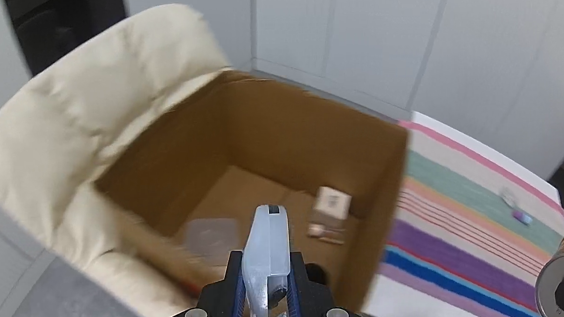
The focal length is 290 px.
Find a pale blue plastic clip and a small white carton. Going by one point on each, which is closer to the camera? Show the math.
Pale blue plastic clip: at (268, 246), depth ≈ 10.4 cm
Small white carton: at (332, 202), depth ≈ 47.0 cm
Comparison: 10.4 < 47.0
Closer: pale blue plastic clip
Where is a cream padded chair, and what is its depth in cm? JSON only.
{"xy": [77, 97], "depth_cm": 35.9}
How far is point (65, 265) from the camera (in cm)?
84.5
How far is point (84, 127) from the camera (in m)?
0.38
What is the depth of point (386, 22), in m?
1.00
